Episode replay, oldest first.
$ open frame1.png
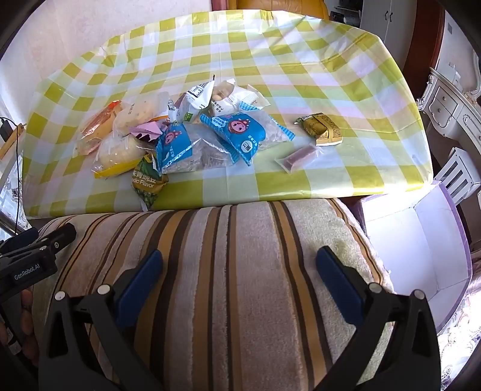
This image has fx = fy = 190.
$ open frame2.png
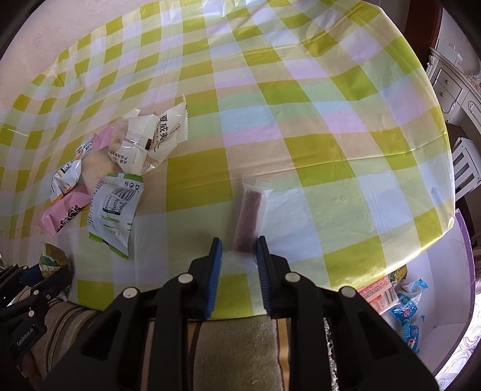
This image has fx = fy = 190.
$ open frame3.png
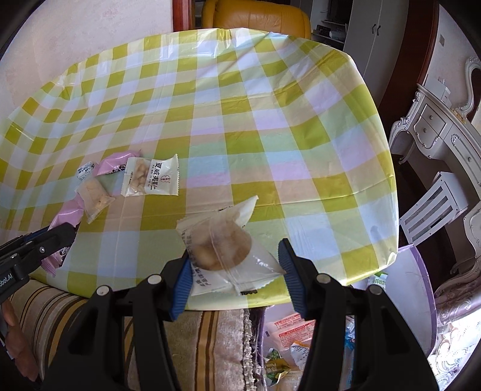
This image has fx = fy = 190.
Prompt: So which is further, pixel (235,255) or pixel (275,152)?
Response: pixel (275,152)

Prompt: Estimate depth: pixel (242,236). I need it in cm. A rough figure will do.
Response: 10

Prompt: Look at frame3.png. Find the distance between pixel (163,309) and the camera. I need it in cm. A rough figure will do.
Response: 6

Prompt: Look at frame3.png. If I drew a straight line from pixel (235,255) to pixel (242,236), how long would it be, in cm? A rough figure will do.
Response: 1

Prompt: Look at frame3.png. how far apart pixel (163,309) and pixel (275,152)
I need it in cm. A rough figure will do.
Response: 26

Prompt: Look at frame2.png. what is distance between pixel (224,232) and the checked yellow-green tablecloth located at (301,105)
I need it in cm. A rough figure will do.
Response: 17

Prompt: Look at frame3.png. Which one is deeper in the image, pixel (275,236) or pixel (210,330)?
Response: pixel (275,236)

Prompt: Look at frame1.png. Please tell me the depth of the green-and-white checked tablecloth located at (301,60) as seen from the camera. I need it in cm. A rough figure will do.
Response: 36

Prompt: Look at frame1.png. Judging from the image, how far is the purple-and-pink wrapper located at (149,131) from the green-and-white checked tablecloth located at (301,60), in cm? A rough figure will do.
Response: 42

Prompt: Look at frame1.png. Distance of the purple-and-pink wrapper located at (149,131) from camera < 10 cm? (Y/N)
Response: N.

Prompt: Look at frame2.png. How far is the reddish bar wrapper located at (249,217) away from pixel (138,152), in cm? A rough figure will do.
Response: 11

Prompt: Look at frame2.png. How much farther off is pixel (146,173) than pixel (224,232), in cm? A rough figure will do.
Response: 3

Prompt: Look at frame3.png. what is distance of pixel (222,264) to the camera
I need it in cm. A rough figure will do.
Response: 10

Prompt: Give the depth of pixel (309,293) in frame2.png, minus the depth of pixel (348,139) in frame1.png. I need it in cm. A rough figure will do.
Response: -16

